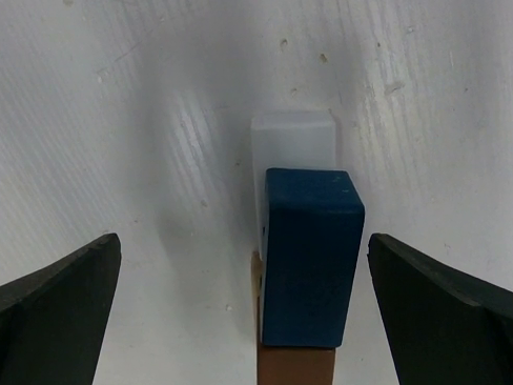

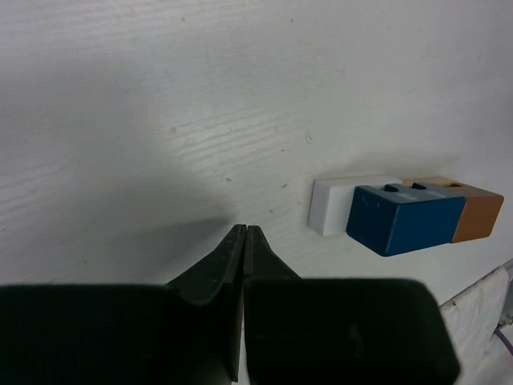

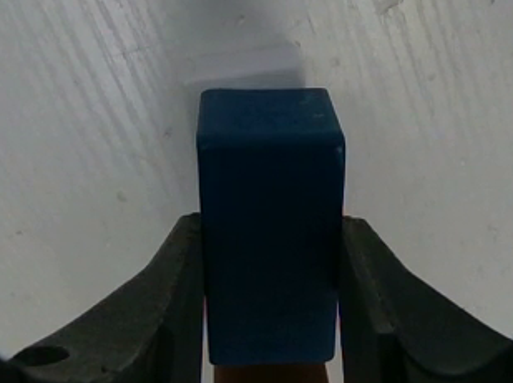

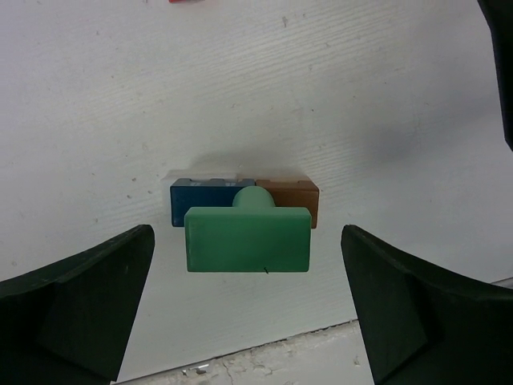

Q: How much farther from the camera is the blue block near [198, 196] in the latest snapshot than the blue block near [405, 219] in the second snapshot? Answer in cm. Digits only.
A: 6.2
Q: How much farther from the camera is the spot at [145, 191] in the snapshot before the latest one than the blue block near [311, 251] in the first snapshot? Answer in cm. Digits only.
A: 5.2
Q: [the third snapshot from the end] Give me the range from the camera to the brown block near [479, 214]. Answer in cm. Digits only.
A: 19.3
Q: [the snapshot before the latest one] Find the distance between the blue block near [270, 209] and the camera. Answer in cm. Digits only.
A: 13.4
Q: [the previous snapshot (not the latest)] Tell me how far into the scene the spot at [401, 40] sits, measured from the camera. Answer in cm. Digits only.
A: 16.2
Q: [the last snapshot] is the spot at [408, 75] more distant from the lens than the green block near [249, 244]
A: yes
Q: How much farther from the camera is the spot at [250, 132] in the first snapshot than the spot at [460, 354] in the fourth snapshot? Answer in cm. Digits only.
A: 9.7
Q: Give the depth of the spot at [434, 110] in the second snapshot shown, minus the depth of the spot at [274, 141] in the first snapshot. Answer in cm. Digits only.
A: 6.2
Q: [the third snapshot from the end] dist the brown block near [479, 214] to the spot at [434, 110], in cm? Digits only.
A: 8.0
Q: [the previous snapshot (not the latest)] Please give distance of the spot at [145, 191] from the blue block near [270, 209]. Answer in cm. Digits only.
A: 5.8
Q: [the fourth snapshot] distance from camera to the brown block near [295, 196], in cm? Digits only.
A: 22.5
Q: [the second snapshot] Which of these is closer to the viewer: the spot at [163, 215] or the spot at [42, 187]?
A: spot at [42, 187]
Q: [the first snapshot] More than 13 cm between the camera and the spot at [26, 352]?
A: no
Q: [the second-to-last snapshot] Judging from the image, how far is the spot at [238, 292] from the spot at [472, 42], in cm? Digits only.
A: 8.7
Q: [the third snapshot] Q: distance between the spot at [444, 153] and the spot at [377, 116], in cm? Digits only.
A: 2.3
